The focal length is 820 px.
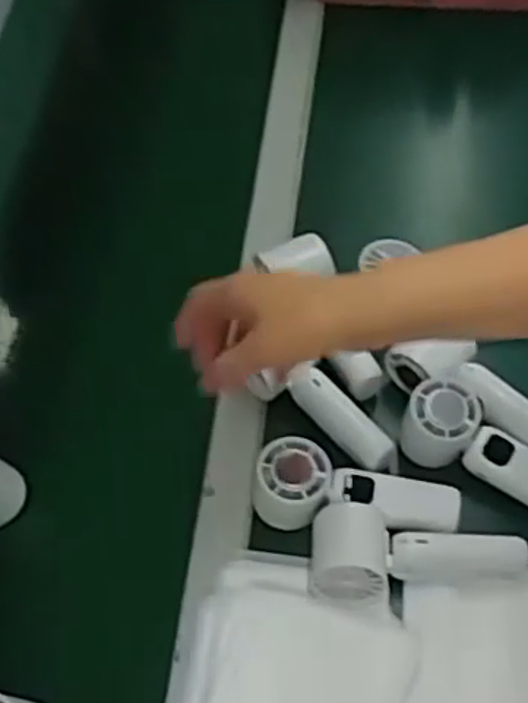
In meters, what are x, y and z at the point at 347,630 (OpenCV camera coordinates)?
(0.060, 0.201, 0.561)

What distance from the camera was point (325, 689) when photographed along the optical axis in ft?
1.783

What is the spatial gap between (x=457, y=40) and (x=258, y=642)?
0.713 meters

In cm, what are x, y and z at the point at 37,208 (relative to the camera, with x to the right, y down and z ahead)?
(-24.1, -14.7, 96.0)

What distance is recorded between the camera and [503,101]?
3.066 feet

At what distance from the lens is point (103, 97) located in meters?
0.906

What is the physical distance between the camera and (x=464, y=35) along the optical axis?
960 mm

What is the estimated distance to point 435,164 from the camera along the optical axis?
930 millimetres

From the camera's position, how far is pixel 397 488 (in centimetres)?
60.9

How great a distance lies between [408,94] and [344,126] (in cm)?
8.0

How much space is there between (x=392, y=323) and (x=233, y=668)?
270mm

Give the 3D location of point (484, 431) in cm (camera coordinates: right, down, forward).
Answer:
(17.2, 6.3, 61.9)

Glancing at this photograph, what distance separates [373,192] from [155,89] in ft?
0.809

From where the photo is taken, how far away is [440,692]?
21.25 inches

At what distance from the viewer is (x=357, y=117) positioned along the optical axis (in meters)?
0.939

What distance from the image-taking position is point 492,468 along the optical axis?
60.9cm

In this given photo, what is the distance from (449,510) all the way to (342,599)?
10.9 cm
